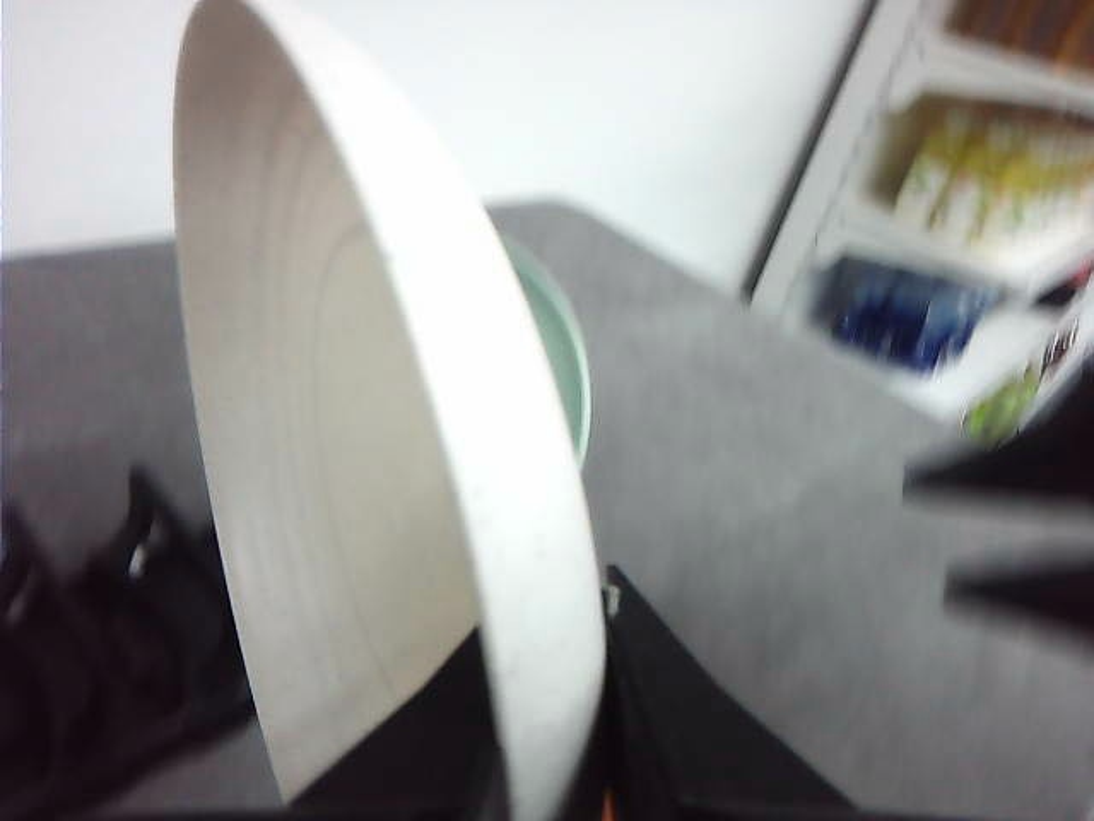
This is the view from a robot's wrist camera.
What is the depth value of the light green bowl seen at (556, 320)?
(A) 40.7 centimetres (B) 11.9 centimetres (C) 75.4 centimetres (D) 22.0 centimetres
A
